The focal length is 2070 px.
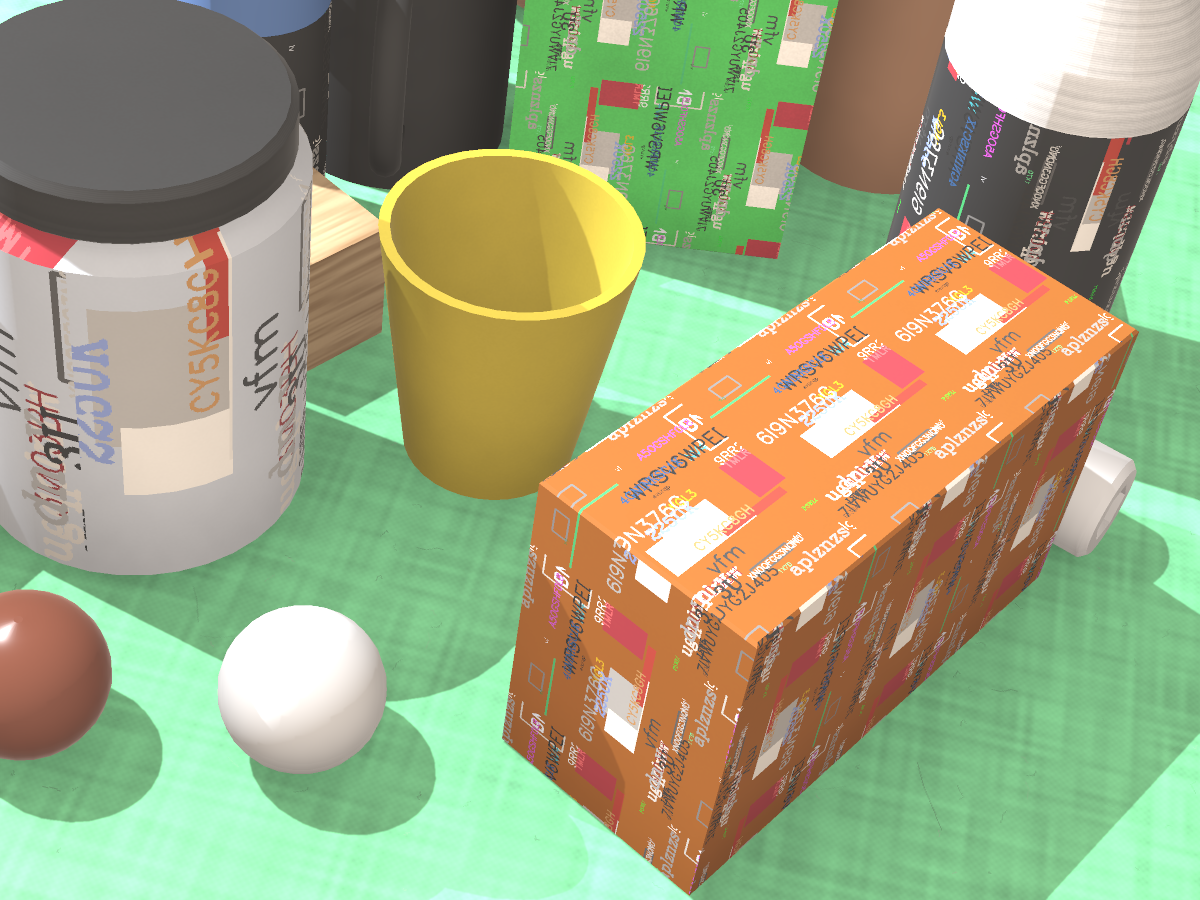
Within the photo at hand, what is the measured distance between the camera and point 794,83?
61.1 centimetres

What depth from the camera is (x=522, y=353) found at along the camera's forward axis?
1.706 feet

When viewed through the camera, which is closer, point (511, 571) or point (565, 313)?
point (565, 313)

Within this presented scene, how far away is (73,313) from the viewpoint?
465mm

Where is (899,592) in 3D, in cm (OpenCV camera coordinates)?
(6.9, 3.3, 47.8)

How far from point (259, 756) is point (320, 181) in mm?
187

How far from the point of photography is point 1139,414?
0.628 m

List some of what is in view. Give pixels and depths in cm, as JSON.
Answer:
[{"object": "jar", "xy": [149, 284], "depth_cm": 46.1}, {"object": "ball", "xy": [302, 689], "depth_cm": 47.2}]

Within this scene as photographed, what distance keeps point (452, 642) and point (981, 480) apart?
0.472ft

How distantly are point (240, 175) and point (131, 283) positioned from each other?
0.034m

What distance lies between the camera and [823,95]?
2.212 feet

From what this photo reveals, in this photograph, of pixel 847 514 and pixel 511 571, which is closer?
pixel 847 514

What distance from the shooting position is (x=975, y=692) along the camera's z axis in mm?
542

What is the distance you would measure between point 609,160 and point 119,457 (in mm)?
201

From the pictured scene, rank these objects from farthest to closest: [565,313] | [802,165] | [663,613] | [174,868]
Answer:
1. [802,165]
2. [565,313]
3. [174,868]
4. [663,613]

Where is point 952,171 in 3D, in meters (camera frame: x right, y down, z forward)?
(0.096, -0.076, 0.566)

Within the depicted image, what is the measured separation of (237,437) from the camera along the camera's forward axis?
0.509 metres

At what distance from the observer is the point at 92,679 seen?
476 mm
